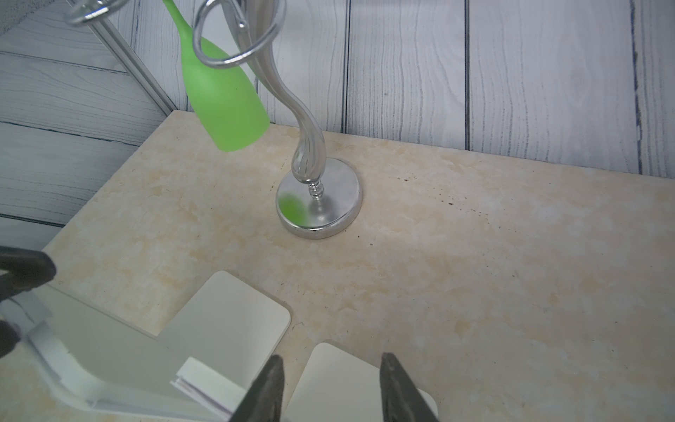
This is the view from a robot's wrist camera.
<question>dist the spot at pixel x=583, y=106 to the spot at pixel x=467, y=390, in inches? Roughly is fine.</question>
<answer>14 in</answer>
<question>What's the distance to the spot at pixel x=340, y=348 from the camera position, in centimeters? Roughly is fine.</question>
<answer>29 cm</answer>
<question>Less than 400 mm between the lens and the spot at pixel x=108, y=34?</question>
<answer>no</answer>
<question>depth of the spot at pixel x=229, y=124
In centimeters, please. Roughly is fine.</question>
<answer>28 cm</answer>
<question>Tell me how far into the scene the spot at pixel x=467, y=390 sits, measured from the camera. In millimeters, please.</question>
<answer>251 mm</answer>
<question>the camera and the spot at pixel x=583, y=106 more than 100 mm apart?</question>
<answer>yes</answer>
